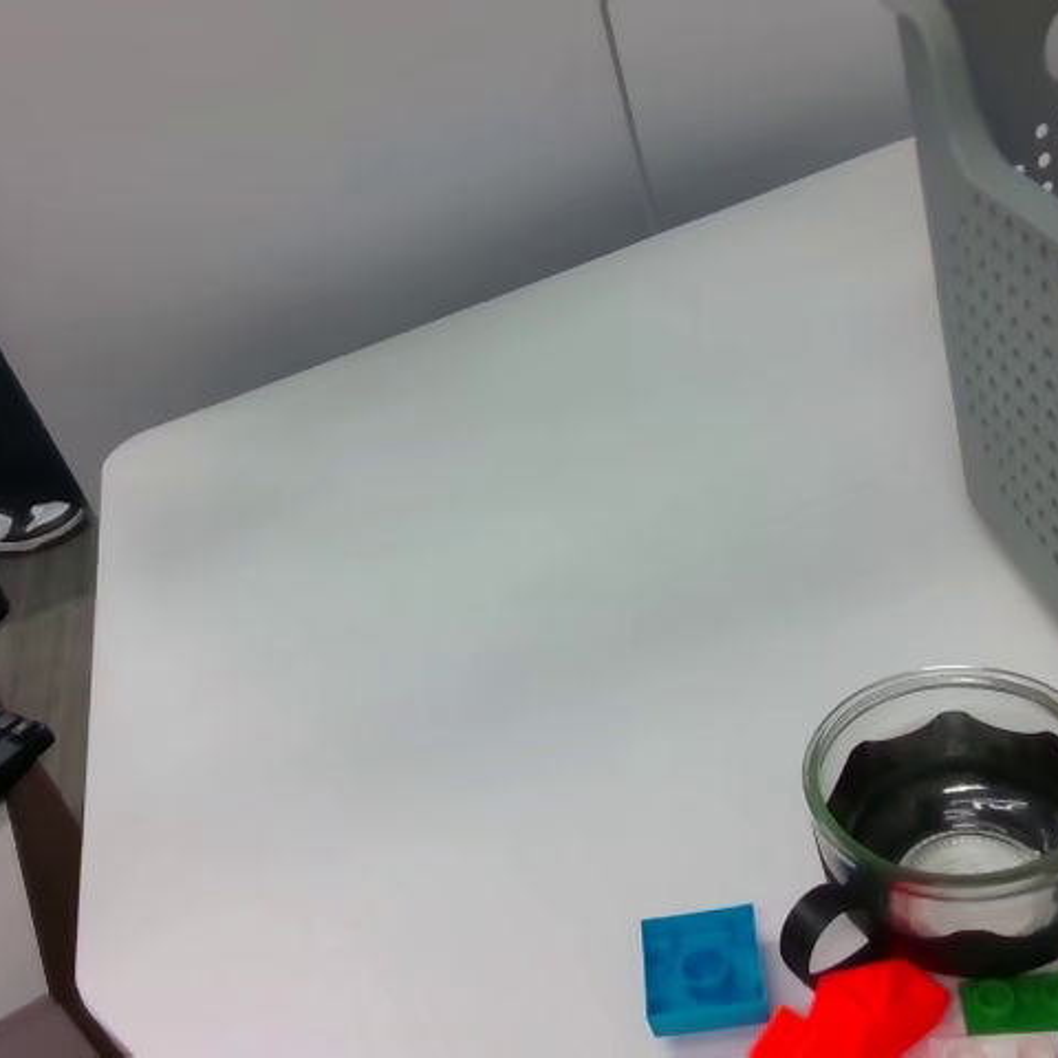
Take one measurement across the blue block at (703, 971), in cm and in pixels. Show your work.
Real size ≈ 3.1 cm
Opposite edges: (646, 980), (761, 963)
Size in the image = √((761 - 646)² + (980 - 963)²) = 116 px
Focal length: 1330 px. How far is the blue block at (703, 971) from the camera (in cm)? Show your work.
Distance from the camera = focal length × real size / size in the image = 1330 × 3.1 / 116 = 35.5 cm
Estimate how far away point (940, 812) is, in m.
0.38
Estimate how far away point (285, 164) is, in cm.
74.3
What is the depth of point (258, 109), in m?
0.72
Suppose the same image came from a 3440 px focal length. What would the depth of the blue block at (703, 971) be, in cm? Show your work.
Distance from the camera = focal length × real size / size in the image = 3440 × 3.1 / 116 = 91.9 cm
